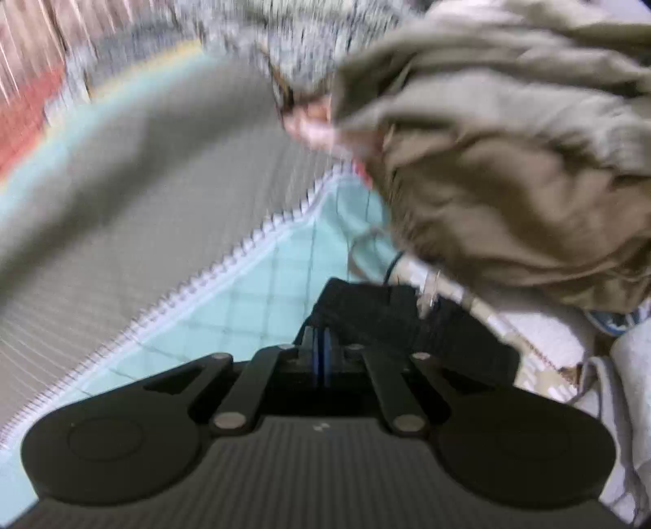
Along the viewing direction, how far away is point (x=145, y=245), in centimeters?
Roughly 18.7 cm.
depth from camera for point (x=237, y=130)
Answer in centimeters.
The camera is 22.4 cm from point (x=237, y=130).
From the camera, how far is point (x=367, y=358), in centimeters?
The camera is 9.2 cm from point (x=367, y=358).
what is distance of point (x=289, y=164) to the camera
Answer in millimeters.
Close to 217 mm.
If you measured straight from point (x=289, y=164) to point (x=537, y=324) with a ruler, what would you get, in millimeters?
Close to 194 mm.
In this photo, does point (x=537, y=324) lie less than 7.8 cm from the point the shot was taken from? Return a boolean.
False
